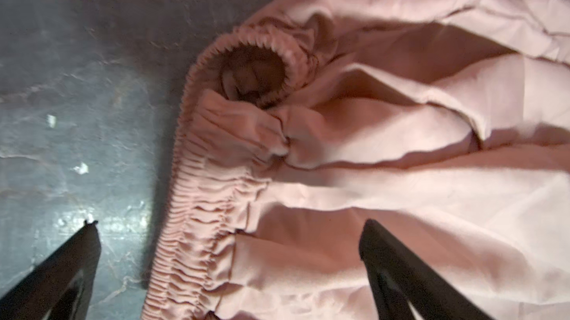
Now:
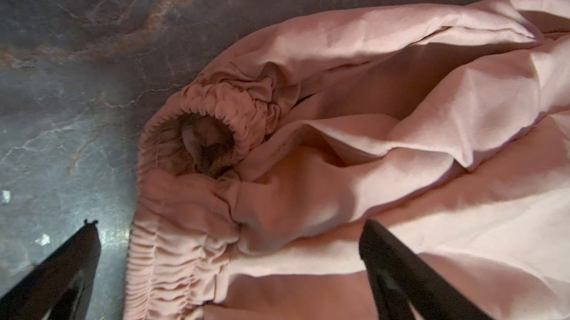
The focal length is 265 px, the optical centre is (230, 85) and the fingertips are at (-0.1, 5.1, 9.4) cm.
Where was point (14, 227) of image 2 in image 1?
[56, 152]
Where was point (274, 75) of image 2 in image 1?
[316, 27]
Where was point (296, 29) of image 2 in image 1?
out of view
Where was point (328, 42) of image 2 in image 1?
[369, 0]
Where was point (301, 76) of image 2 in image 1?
[340, 31]
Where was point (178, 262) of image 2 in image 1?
[224, 178]
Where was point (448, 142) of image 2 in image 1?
[479, 110]
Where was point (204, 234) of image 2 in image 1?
[257, 145]
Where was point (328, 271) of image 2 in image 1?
[357, 206]
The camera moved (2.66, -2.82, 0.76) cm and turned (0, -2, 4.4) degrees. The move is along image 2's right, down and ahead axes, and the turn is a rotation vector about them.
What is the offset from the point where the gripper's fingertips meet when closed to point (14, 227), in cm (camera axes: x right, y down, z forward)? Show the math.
Same point in image 1: (56, 152)
Lens distortion: small
Corrected for the turn = (56, 152) rotated by (0, 2, -4.4) degrees = (74, 163)
Parallax in y = 163 - 227 = -64 px
Pixels from centre = 163 - 85 = 78 px
Depth = (focal length × move down - pixels from centre × move ahead) / parallax = (265 × (-2.82) - 78 × 0.76) / (-64) = (-747.3 - 59.28) / (-64) = -806.58 / (-64) = 12.6 cm
Right of the camera ≈ -10.3 cm
Down from the camera ≈ 6.3 cm
Offset = (right, down, depth) - fingertips = (-10.3, 6.3, 12.6) - (-0.1, 5.1, 9.4) = (-10.2, 1.2, 3.2) cm
Between the fingers? no
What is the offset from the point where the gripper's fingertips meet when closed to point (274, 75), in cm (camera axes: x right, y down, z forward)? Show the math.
Same point in image 1: (316, 27)
Lens distortion: small
Corrected for the turn = (316, 27) rotated by (0, 2, -4.4) degrees = (322, 19)
Parallax in y = 19 - 75 = -56 px
Pixels from centre = 19 - 85 = -66 px
Depth = (focal length × move down - pixels from centre × move ahead) / parallax = (265 × (-2.82) - (-66) × 0.76) / (-56) = (-747.3 - (-50.16)) / (-56) = -697.14 / (-56) = 12.4 cm
Right of the camera = (x - centre x) × depth / focal length = (274 - 230) × 12.4 / 265 = 2.1 cm
Down from the camera = (y - centre y) × depth / focal length = (75 - 85) × 12.4 / 265 = -0.5 cm
Offset = (right, down, depth) - fingertips = (2.1, -0.5, 12.4) - (-0.1, 5.1, 9.4) = (2.2, -5.6, 3.0) cm
Between the fingers? no
